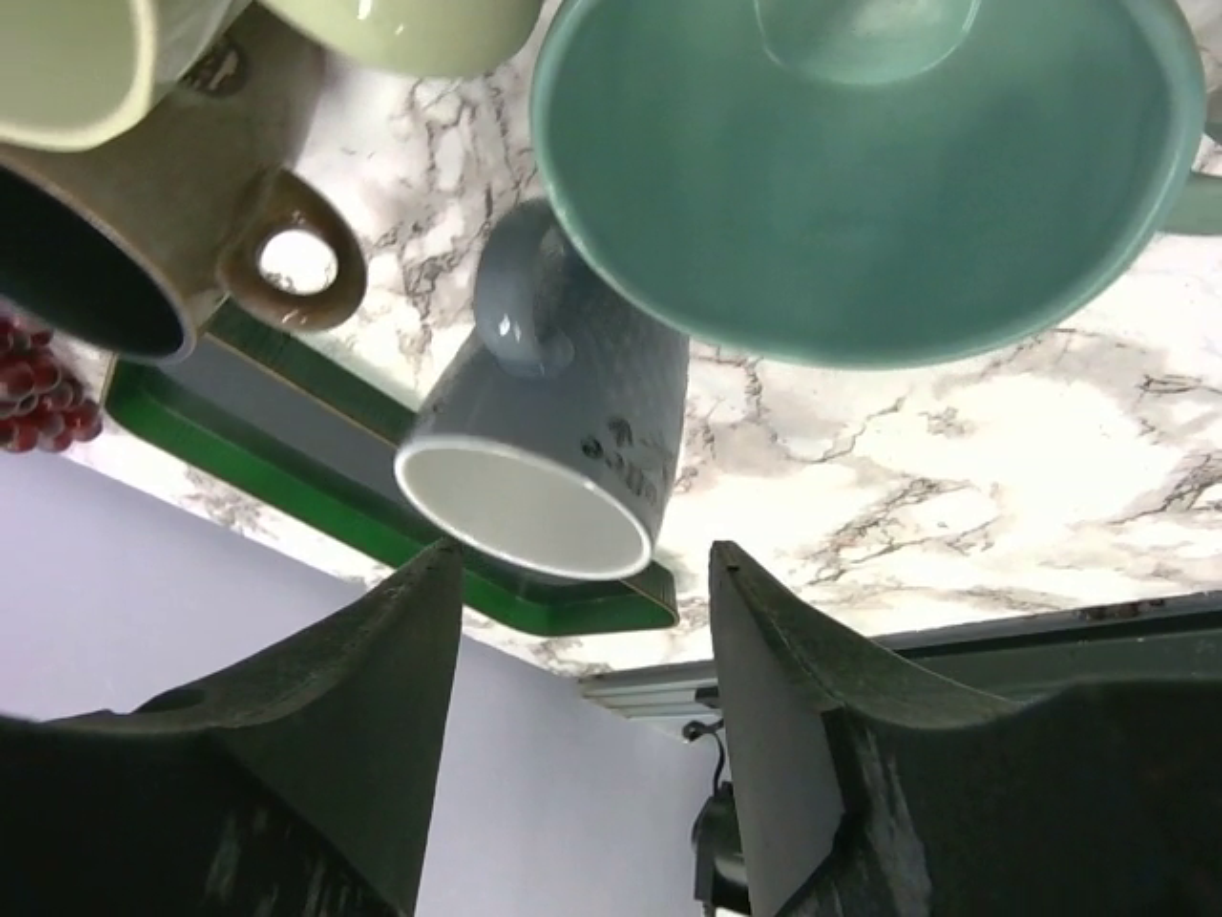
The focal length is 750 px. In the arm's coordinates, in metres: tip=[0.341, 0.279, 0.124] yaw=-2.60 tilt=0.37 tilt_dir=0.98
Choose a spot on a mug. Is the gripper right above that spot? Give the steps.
Mug: pixel (541, 449)
Spot straight below the gripper: (723, 210)
Offset right in the image ≈ -0.018 m
Offset up in the image ≈ 0.001 m
Image right, in the arm's axes = (cos(yaw), sin(yaw)) = (cos(-2.60), sin(-2.60)) = (-0.857, -0.516)
Image up, in the arm's axes = (-sin(yaw), cos(yaw)) = (0.516, -0.857)
Move = offset right · image right + offset up · image up = -0.018 · (-0.857, -0.516) + 0.001 · (0.516, -0.857) = (0.016, 0.008) m
New position = tip + move = (0.341, 0.279) + (0.016, 0.008) = (0.357, 0.287) m
Length of the move = √(0.016² + 0.008²) = 0.018 m
Lined up (within 0.02 m)? 0.018 < 0.02, so yes
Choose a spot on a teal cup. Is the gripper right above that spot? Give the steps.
Teal cup: pixel (833, 182)
Spot straight below the gripper: (723, 210)
Offset right in the image ≈ 0.025 m
Offset up in the image ≈ 0.033 m
Image right, in the arm's axes = (cos(yaw), sin(yaw)) = (cos(-2.60), sin(-2.60)) = (-0.857, -0.516)
Image up, in the arm's axes = (-sin(yaw), cos(yaw)) = (0.516, -0.857)
Move = offset right · image right + offset up · image up = 0.025 · (-0.857, -0.516) + 0.033 · (0.516, -0.857) = (-0.004, -0.041) m
New position = tip + move = (0.341, 0.279) + (-0.004, -0.041) = (0.337, 0.238) m
Length of the move = √((-0.004)² + (-0.041)²) = 0.041 m
Lined up (within 0.02 m)? 0.041 ≥ 0.02, so no
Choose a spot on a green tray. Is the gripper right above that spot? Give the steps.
Green tray: pixel (239, 409)
Spot straight below the gripper: (723, 210)
Offset right in the image ≈ -0.247 m
Offset up in the image ≈ -0.193 m
Image right, in the arm's axes = (cos(yaw), sin(yaw)) = (cos(-2.60), sin(-2.60)) = (-0.857, -0.516)
Image up, in the arm's axes = (-sin(yaw), cos(yaw)) = (0.516, -0.857)
Move = offset right · image right + offset up · image up = -0.247 · (-0.857, -0.516) + (-0.193) · (0.516, -0.857) = (0.112, 0.293) m
New position = tip + move = (0.341, 0.279) + (0.112, 0.293) = (0.453, 0.572) m
Length of the move = √(0.112² + 0.293²) = 0.314 m
Lined up (within 0.02 m)? 0.314 ≥ 0.02, so no
